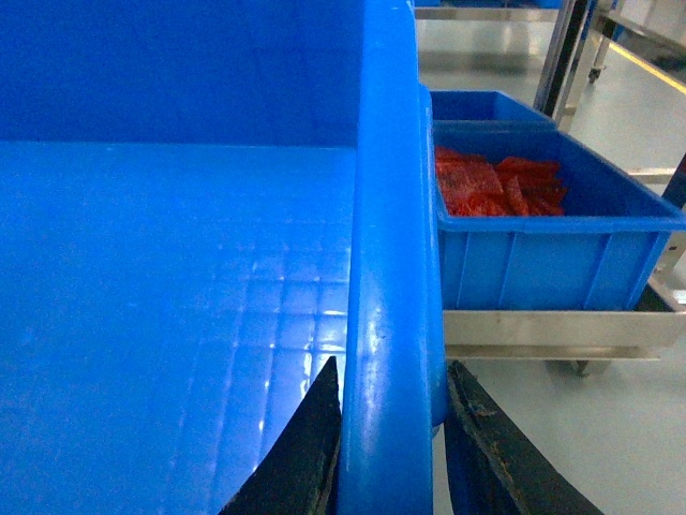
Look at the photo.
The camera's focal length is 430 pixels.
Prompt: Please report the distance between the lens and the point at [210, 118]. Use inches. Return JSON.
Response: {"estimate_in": 11.2}

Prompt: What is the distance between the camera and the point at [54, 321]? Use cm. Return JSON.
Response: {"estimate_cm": 25.3}

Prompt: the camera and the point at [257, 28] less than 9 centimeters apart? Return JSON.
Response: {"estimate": false}

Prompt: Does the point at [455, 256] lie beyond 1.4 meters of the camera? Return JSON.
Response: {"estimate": false}

